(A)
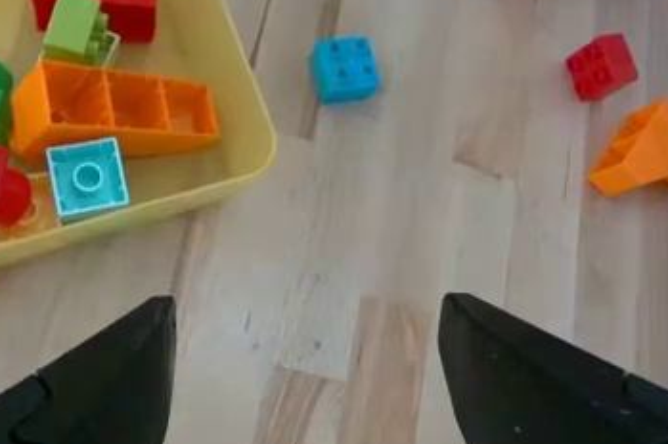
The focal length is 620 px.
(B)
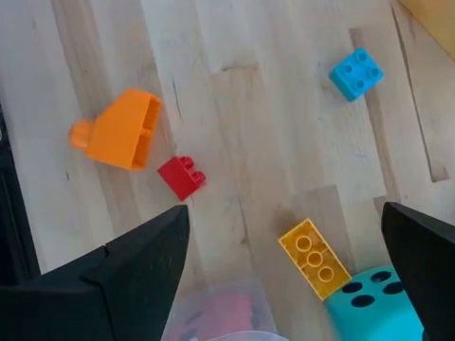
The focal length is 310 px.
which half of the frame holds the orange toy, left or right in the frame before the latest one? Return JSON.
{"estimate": "right"}
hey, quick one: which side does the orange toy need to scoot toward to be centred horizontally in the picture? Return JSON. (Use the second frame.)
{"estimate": "right"}
